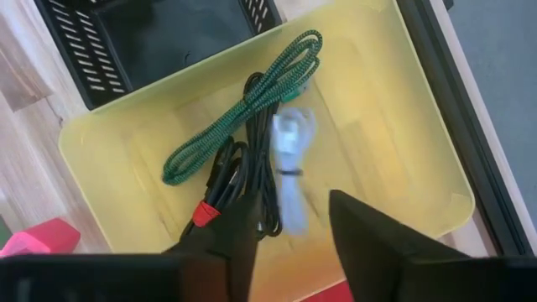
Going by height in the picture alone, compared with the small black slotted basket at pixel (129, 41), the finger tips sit lower.
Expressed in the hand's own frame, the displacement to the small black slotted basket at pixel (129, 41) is 13.7 cm to the left, 6.4 cm up and 16.8 cm forward.
